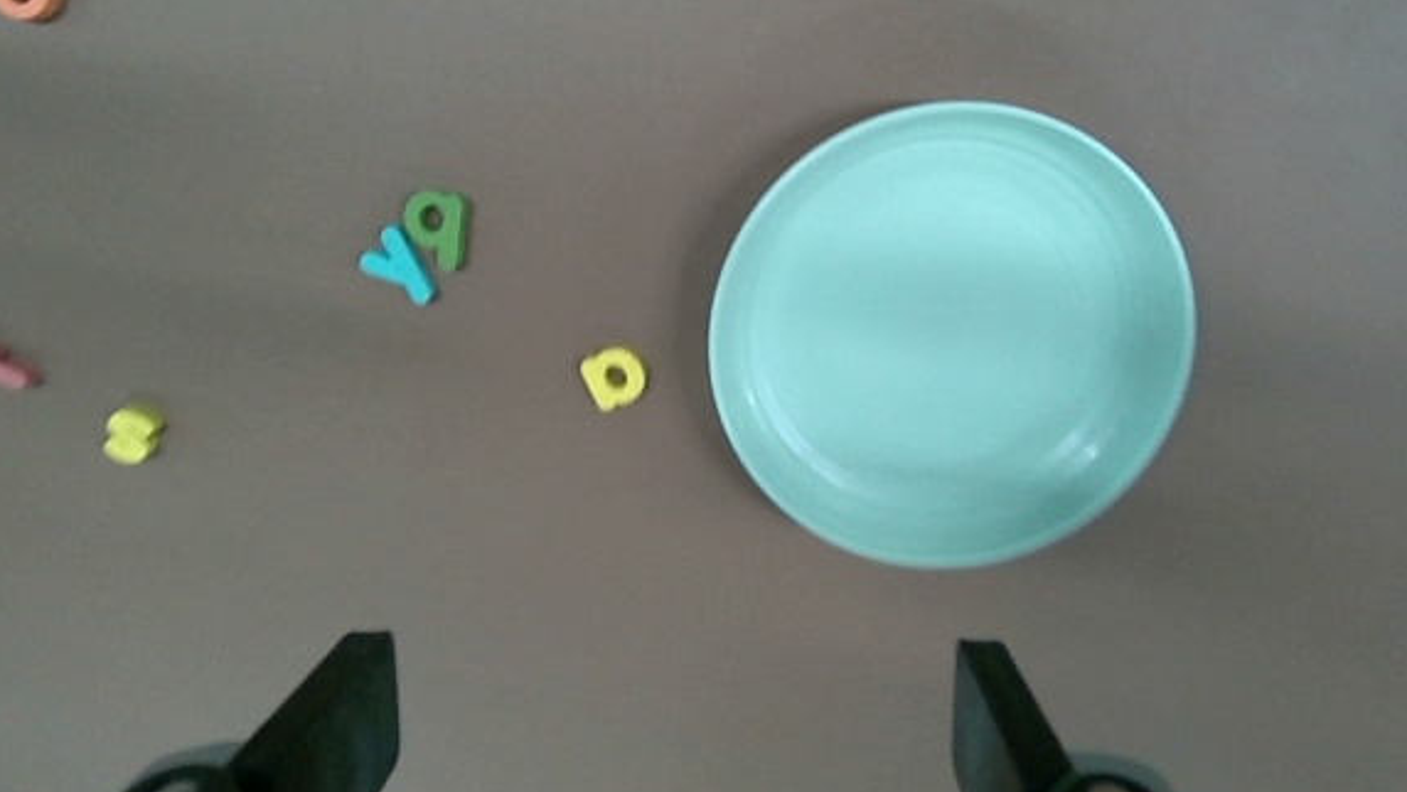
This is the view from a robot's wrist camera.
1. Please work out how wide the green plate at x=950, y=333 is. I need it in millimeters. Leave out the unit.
199
